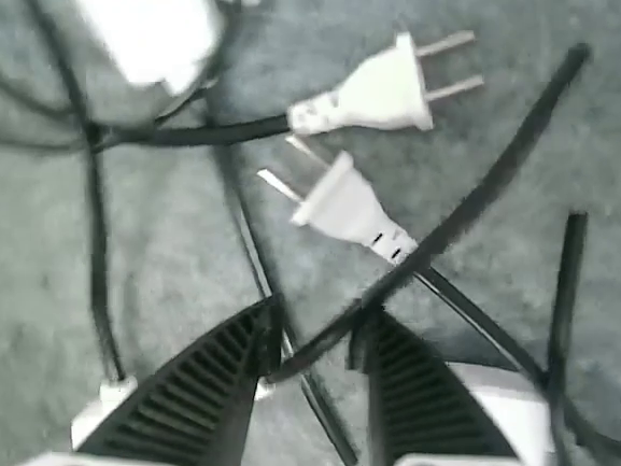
The distance separating the surface at (326, 361) and the surface at (62, 110) is roughly 12 cm.
The camera sees the surface at (250, 25) at a depth of 14 cm.
The depth of the surface at (62, 110) is 15 cm.
Relative to the camera, the surface at (51, 313) sits at a depth of 17 cm.
